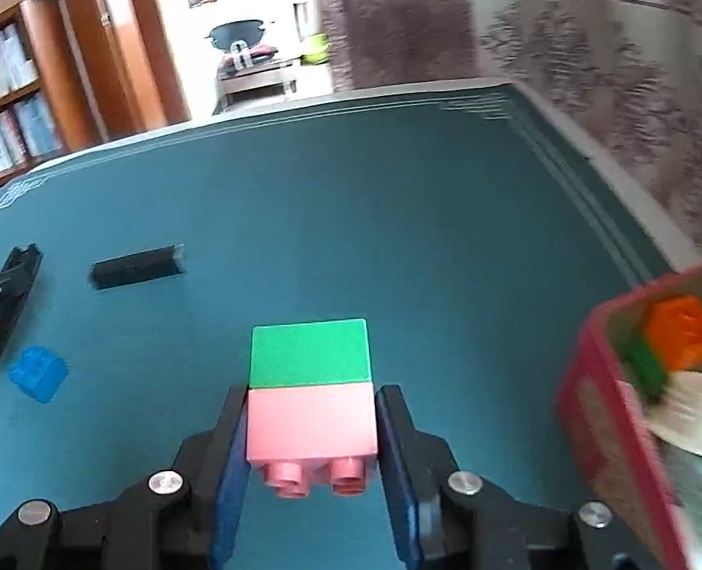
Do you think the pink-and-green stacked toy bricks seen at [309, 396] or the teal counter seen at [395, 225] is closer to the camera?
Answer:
Looks like the pink-and-green stacked toy bricks.
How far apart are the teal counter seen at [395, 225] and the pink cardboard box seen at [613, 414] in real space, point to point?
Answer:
Just about 22.1 centimetres.
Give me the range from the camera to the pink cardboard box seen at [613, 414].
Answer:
Depth: 15.1 centimetres.
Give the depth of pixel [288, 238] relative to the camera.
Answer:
Approximately 33.9 centimetres.
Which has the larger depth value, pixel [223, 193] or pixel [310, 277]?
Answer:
Pixel [223, 193], I'd say.
